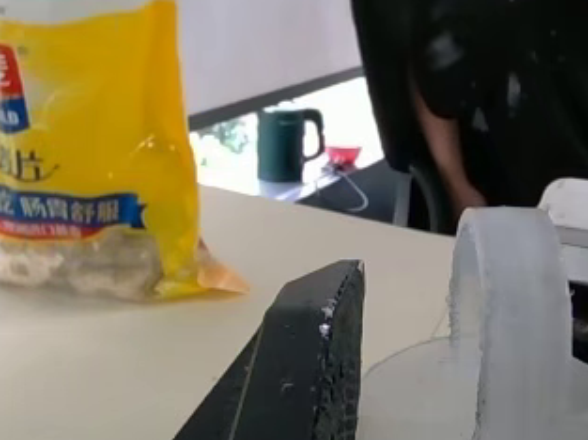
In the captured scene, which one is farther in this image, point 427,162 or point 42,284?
point 427,162

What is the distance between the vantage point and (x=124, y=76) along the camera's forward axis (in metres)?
0.504

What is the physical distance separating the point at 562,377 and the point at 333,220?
0.661 meters

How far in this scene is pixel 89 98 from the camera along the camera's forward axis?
498mm

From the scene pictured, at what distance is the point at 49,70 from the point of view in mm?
485

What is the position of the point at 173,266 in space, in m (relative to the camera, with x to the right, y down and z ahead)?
(-0.087, 0.035, 0.569)

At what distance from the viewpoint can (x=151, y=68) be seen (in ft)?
1.675

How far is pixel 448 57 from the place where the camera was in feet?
3.403

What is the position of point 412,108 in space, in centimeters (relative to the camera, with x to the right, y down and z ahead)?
(17.5, -16.5, 108.7)

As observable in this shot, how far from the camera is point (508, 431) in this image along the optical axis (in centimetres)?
9.1

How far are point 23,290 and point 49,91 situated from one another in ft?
0.563

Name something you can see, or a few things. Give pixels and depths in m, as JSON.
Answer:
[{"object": "yellow bag", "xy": [30, 115], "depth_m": 0.495}]

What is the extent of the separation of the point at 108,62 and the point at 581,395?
1.458 feet

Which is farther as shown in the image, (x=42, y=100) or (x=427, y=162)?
(x=427, y=162)

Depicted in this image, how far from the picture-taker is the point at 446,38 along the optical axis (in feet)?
3.412

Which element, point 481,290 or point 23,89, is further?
point 23,89

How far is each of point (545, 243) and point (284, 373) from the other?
0.151 ft

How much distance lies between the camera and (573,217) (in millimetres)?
158
